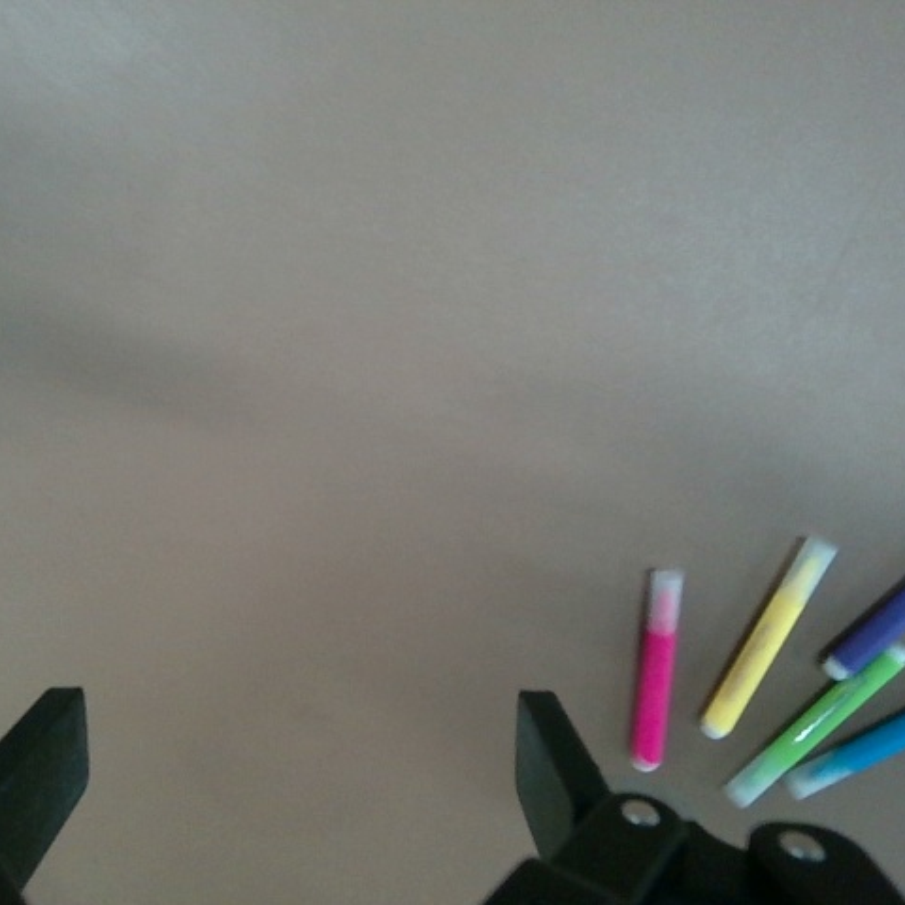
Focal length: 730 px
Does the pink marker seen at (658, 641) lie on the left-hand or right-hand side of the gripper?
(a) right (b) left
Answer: (a) right
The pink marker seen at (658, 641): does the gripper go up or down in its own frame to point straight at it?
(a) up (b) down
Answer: (b) down
